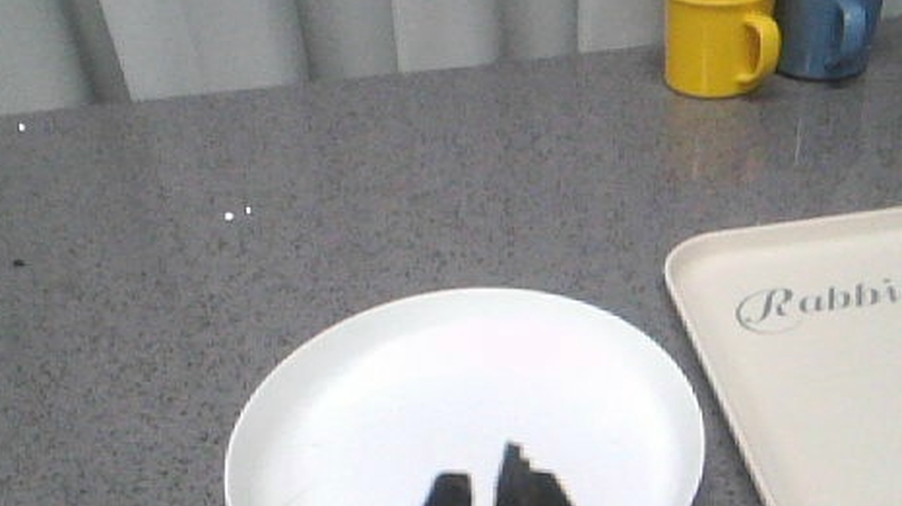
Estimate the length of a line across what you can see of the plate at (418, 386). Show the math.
True size ≈ 18.5 cm
Edge pixels: (226, 475), (699, 409)
Size in pixels = sqrt((699 - 226)^2 + (475 - 409)^2) = 478 px
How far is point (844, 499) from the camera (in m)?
0.35
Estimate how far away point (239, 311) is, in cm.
48.6
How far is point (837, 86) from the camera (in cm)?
63.1
